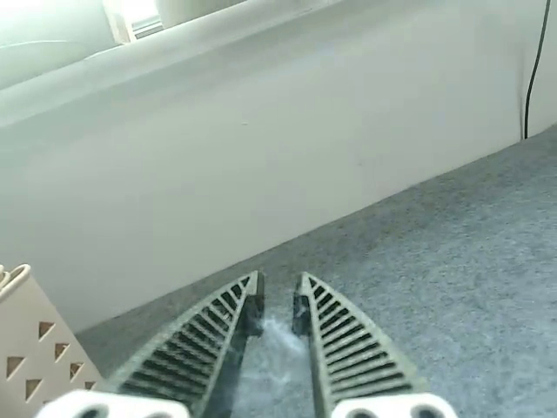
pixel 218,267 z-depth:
49.6 cm.
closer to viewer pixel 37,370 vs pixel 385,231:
Pixel 37,370.
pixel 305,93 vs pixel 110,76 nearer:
Pixel 110,76.
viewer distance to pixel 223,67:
42.4 cm.
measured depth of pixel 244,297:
11.7 cm.
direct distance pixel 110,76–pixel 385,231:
32.7 cm.
